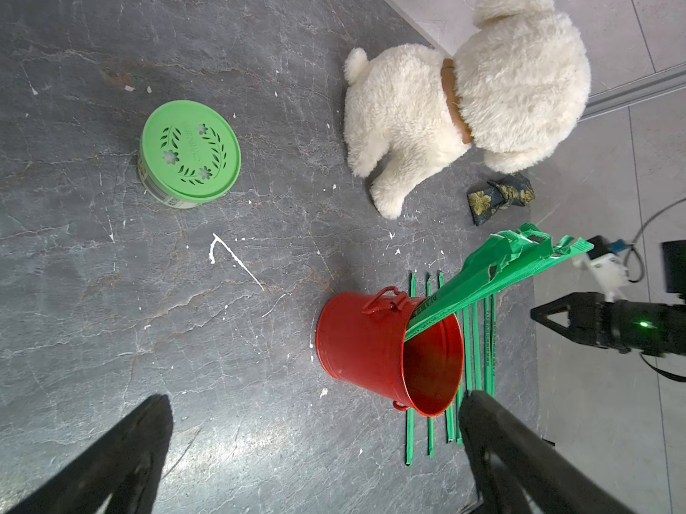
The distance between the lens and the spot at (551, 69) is 26 centimeters.
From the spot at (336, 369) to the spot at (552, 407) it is 72 centimeters.
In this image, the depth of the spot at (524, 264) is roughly 19 centimeters.
